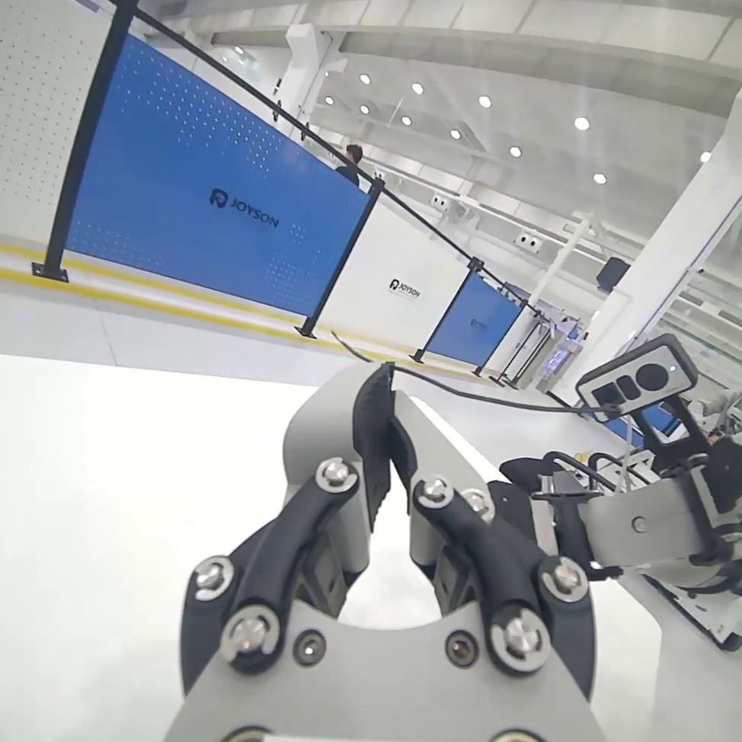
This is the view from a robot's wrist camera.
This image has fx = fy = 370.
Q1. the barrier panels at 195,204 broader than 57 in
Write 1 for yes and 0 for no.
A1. 0

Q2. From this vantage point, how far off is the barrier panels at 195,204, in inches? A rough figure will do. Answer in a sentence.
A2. From the viewpoint of this photo, the barrier panels at 195,204 is 73 in away.

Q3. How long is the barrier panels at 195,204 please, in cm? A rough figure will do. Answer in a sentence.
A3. The longest visible dimension of the barrier panels at 195,204 is 145 cm.

